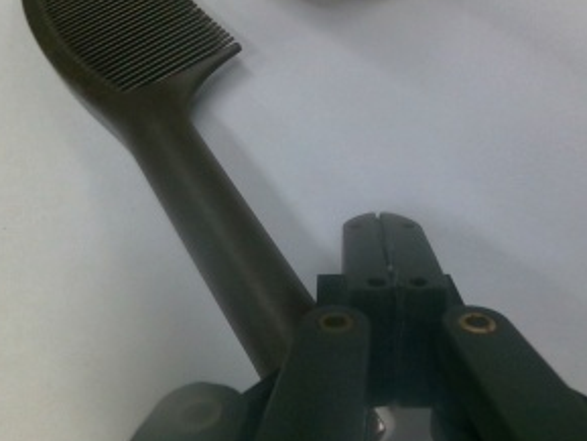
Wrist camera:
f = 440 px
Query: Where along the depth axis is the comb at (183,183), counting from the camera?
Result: Estimated at 103 mm.
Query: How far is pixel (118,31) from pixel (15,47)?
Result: It's about 55 mm.
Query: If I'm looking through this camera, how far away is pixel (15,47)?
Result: 173 mm, roughly.
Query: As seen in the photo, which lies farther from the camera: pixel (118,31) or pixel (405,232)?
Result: pixel (118,31)
